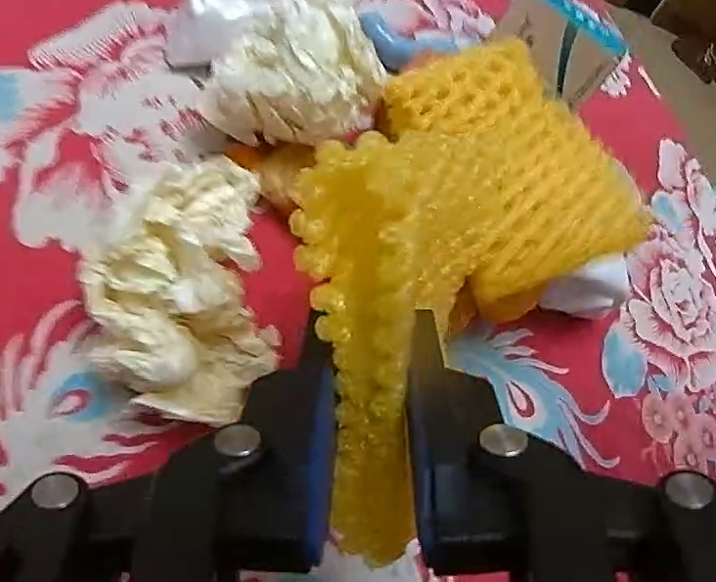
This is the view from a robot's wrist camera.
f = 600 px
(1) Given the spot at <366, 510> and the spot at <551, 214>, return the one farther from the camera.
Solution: The spot at <551, 214> lies farther out.
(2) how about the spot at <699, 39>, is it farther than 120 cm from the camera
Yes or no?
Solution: Yes
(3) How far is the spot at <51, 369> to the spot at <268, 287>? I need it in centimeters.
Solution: Estimated: 7.6 cm.
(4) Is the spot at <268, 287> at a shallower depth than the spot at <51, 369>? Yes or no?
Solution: No
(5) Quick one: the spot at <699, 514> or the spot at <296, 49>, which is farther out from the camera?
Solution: Probably the spot at <296, 49>.
